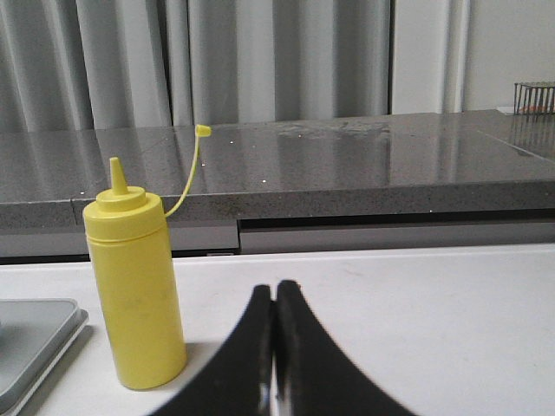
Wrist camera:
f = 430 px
**Do you think the surface at (138, 179) or the surface at (278, 94) is closer to the camera?**
surface at (138, 179)

**At what distance from the camera does the surface at (84, 68) appear (centimetres)? No need to be exact.**
116

**Straight-line distance, the surface at (84, 68) to the surface at (444, 91) (centimetres)? No need to be exact.**
95

